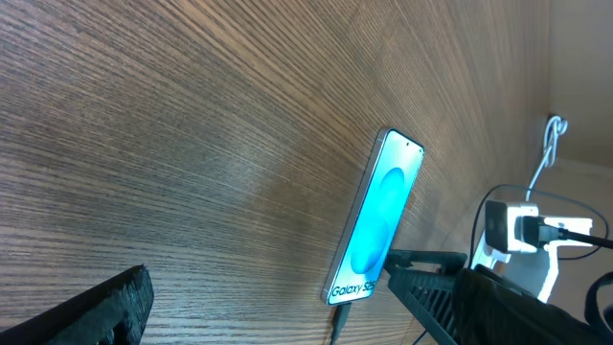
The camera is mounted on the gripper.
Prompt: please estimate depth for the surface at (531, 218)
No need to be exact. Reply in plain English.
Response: In camera coordinates, the surface at (531, 218) has a depth of 25 cm.

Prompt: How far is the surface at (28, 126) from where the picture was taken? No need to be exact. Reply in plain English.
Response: The surface at (28, 126) is at a depth of 10 cm.

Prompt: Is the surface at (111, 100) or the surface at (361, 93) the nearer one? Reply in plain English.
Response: Out of the surface at (111, 100) and the surface at (361, 93), closest to the camera is the surface at (111, 100).

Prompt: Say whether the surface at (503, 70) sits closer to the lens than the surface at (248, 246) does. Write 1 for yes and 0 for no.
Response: 0

